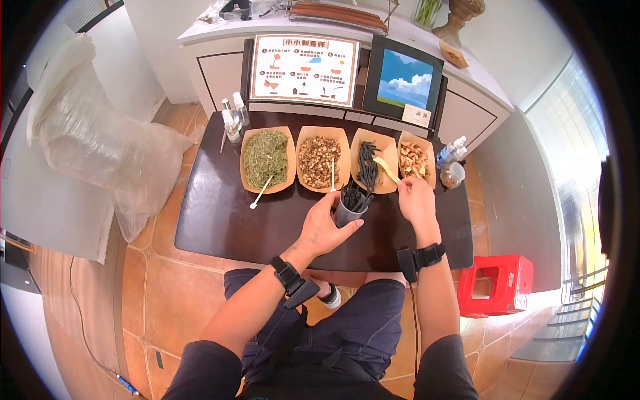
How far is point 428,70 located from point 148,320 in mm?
1705

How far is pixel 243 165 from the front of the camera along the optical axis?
0.432m

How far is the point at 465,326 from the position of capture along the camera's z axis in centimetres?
77.5

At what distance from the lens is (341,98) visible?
51.5cm

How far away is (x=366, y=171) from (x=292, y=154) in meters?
0.179

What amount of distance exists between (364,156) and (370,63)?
0.280m

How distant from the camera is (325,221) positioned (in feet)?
1.194

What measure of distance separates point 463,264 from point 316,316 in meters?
0.636

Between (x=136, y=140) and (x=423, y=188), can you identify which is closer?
(x=423, y=188)

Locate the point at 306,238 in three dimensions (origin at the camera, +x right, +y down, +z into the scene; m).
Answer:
(0.006, 0.056, 0.374)

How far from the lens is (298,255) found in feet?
1.188

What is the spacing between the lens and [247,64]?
0.457m

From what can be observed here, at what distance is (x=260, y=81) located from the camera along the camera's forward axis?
0.489m

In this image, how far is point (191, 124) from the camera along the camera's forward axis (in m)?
1.133

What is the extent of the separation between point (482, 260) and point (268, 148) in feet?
3.908

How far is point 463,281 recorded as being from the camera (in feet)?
2.634

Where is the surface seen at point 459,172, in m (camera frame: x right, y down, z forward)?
(0.417, -0.095, 0.424)

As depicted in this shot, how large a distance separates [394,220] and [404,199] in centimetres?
14.1

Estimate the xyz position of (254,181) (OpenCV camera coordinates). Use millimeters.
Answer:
(-104, -57, 425)
